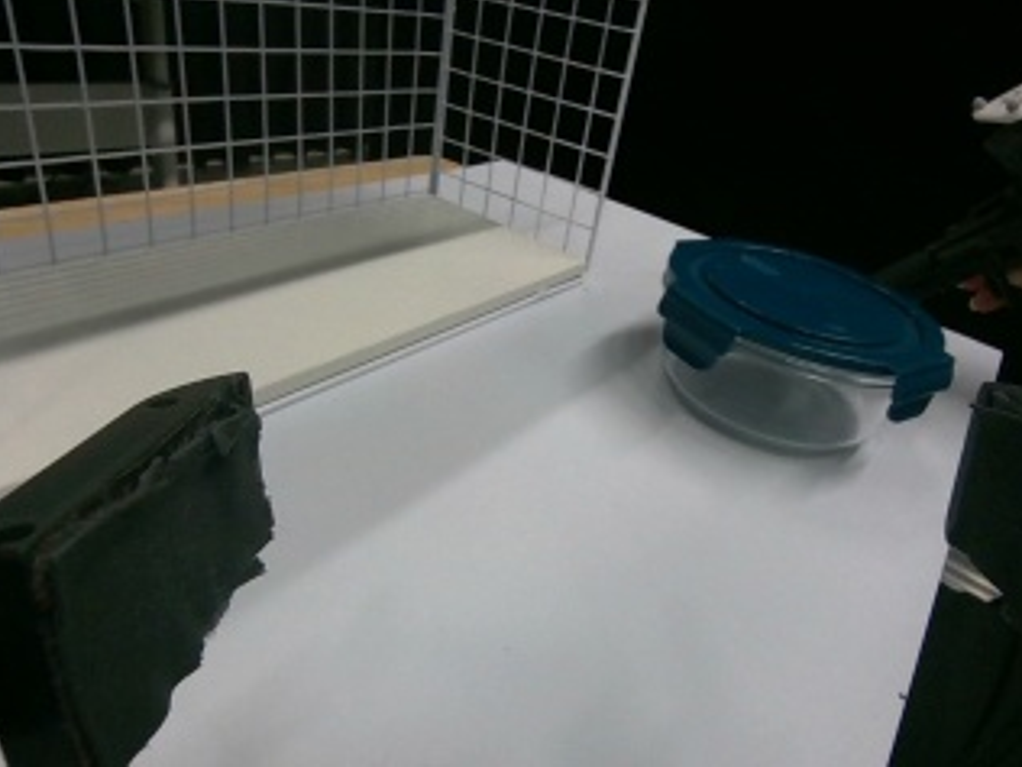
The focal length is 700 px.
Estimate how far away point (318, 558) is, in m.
0.249
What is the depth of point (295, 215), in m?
0.503
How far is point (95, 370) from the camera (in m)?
0.294
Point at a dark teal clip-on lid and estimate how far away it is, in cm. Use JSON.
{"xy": [755, 292], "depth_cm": 35.8}
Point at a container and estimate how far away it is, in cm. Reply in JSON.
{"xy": [810, 357], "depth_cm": 32.0}
